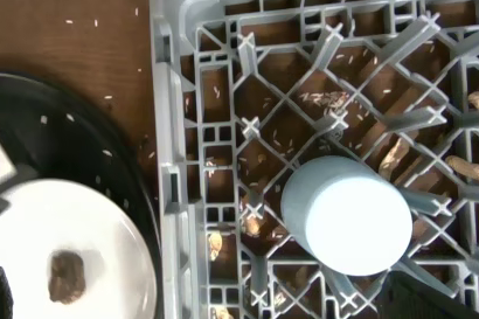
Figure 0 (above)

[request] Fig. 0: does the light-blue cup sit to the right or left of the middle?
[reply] Right
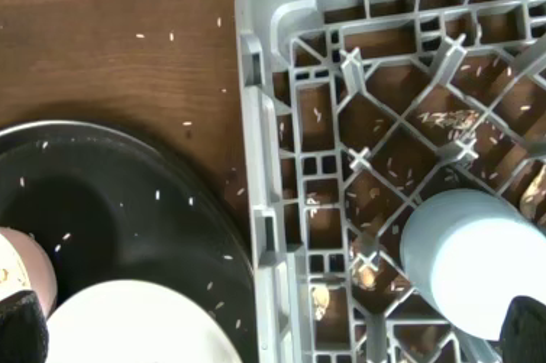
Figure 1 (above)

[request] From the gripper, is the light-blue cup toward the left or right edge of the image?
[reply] Right
